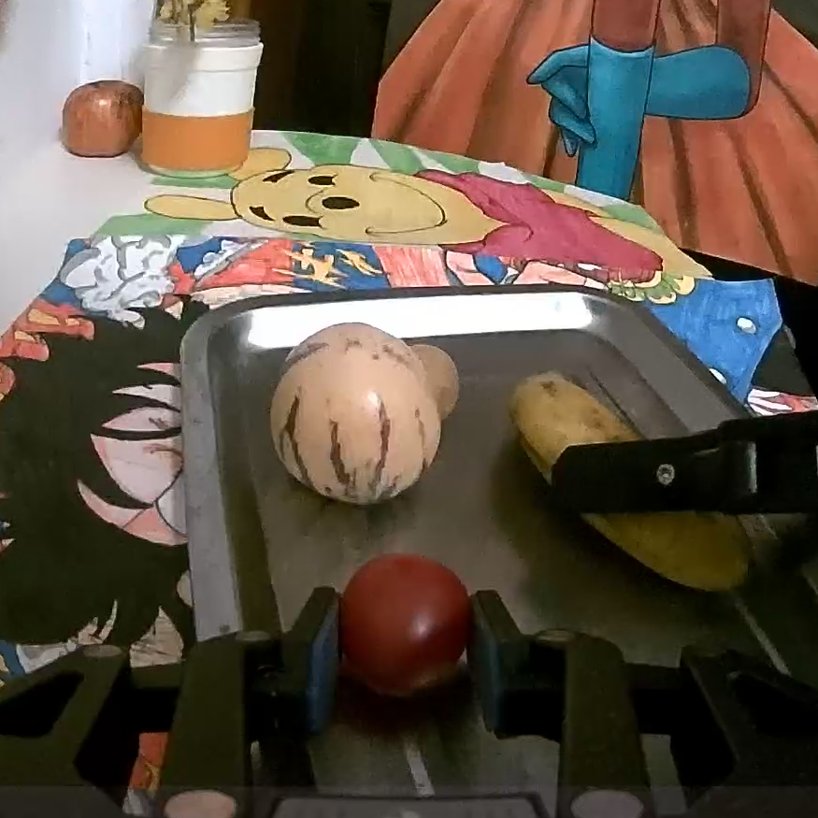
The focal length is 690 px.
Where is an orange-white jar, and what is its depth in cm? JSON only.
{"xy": [199, 101], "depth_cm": 39.5}
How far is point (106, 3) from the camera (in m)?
0.44
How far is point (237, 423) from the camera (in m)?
0.22
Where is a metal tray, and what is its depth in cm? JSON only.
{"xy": [585, 339], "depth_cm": 29.6}
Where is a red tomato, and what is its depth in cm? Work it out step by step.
Pixel: (405, 622)
Edges: (405, 553), (405, 697)
Size in pixels = 697 - 553 = 144 px
Actual size ≈ 3.0 cm
Distance = focal length · actual size / size in pixels = 690 · 3.0 / 144 = 14.4 cm
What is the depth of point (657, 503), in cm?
15.3
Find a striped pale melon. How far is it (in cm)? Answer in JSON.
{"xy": [356, 423], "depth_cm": 18.3}
